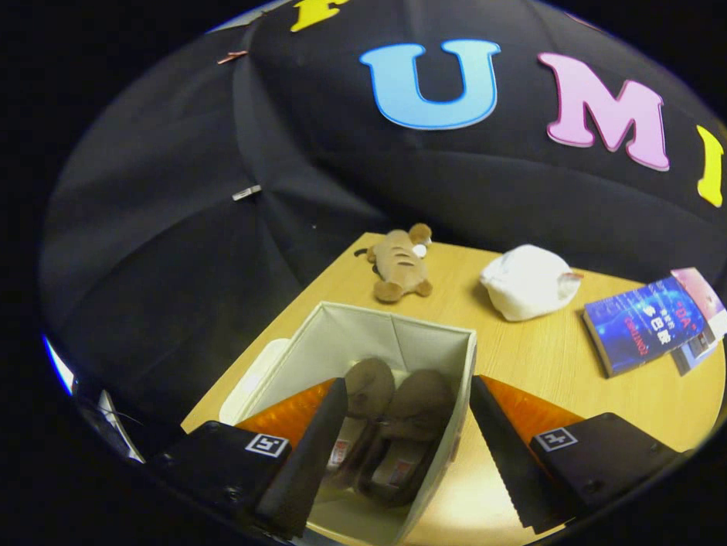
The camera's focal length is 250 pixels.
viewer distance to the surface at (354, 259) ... 27.0 in.
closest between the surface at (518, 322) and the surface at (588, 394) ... The surface at (588, 394).
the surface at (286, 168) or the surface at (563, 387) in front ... The surface at (563, 387).
